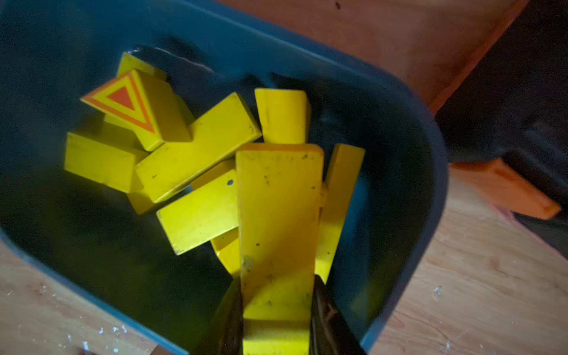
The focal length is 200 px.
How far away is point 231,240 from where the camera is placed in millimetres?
129

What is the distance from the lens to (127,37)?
153 mm

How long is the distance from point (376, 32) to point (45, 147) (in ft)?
0.82

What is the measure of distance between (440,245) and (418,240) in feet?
0.30

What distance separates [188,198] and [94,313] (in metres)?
0.21

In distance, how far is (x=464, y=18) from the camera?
0.414ft

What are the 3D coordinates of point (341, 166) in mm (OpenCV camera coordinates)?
(38, -4, 119)

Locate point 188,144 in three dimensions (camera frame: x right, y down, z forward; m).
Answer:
(-0.061, -0.019, 0.134)

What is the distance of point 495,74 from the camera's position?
8.8 centimetres

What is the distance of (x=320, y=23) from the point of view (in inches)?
5.68

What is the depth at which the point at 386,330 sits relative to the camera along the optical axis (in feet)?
0.52

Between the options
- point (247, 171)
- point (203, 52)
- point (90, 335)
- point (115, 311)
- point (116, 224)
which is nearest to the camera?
point (247, 171)

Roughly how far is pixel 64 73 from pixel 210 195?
138mm

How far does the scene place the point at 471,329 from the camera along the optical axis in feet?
0.48

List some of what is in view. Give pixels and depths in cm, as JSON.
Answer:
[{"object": "red-edged triangle", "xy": [123, 101], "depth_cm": 10.9}, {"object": "long yellow bar", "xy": [278, 215], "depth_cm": 7.3}]

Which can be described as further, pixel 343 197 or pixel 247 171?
pixel 343 197

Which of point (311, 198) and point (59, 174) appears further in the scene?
point (59, 174)

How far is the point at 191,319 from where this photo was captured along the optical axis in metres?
0.12
